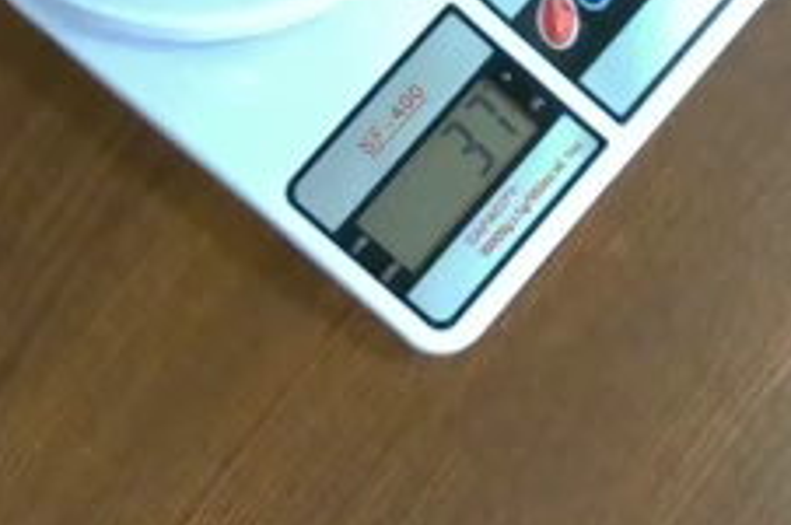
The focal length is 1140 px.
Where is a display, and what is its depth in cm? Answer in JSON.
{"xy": [463, 159], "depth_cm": 29.7}
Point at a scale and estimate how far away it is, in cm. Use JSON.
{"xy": [414, 68], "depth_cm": 29.6}
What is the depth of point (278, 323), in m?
0.309
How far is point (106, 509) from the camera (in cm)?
30.2
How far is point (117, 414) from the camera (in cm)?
30.5
